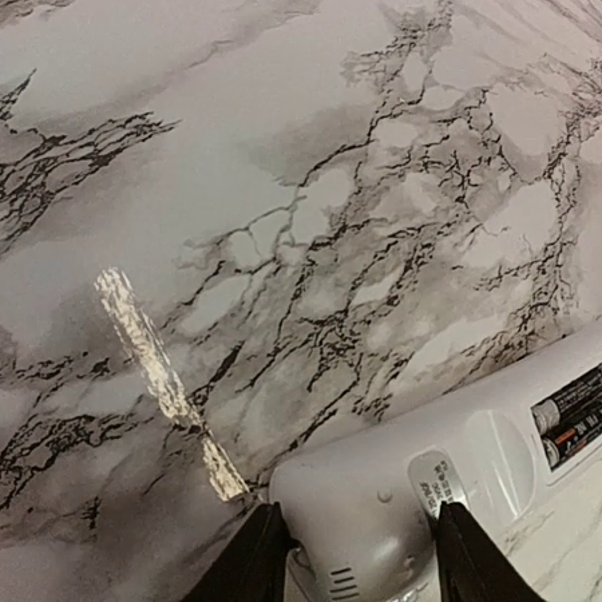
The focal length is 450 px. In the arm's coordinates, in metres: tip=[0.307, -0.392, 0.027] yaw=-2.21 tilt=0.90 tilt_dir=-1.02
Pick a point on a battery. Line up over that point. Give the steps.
Battery: pixel (595, 418)
Where the gripper would land: (360, 524)
Error right in the image ≈ 0.083 m
Error up in the image ≈ 0.023 m
Image right, in the arm's axes = (cos(yaw), sin(yaw)) = (cos(-2.21), sin(-2.21)) = (-0.597, -0.803)
Image up, in the arm's axes = (-sin(yaw), cos(yaw)) = (0.803, -0.597)
Move = error right × image right + error up × image up = 0.083 × (-0.597, -0.803) + 0.023 × (0.803, -0.597) = (-0.031, -0.080) m
New position = tip + move = (0.307, -0.392) + (-0.031, -0.080) = (0.276, -0.472) m
Length of the move = √((-0.031)² + (-0.080)²) = 0.086 m
Lined up already (within 0.02 m)? 0.086 ≥ 0.02, so no
